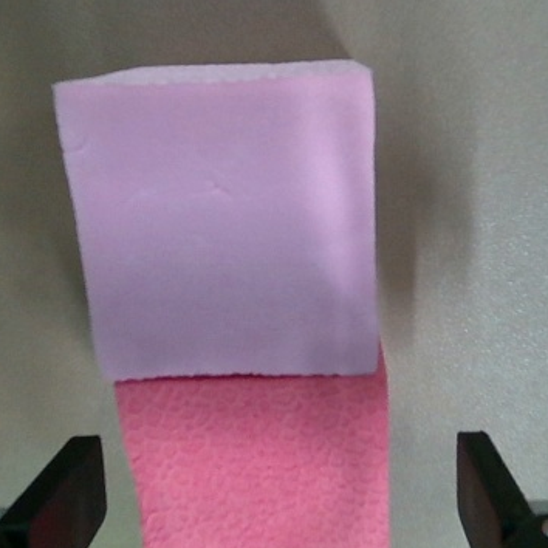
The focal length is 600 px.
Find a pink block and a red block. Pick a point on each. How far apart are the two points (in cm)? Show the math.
Pink block: pixel (217, 222), depth ≈ 11.8 cm
Red block: pixel (257, 483), depth ≈ 13.4 cm
Difference in the image plane ≈ 5.9 cm
Depth difference = 13.4 − 11.8 = 1.6 cm
Total distance = √(difference in the image plane² + depth difference²) = √(5.9² + 1.6²) = 6.1 cm
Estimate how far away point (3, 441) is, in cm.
20.8
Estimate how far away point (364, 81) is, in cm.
11.0
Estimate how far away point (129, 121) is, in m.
0.114
